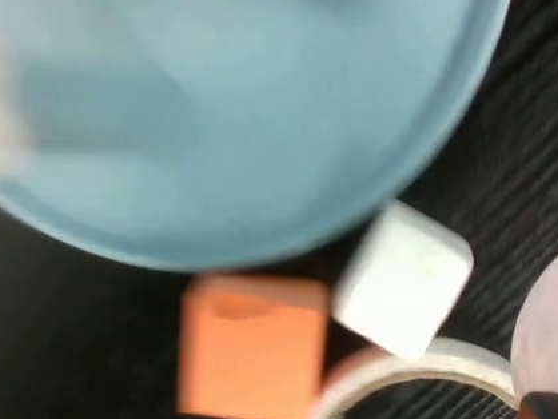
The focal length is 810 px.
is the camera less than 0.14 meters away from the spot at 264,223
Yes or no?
no
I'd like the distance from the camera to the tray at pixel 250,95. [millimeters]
approx. 282 millimeters
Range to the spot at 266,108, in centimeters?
approx. 28.1 centimeters
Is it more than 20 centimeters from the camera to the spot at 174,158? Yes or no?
yes
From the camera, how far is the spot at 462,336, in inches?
approx. 11.0 inches
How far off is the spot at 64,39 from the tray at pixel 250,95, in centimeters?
approx. 6.9 centimeters
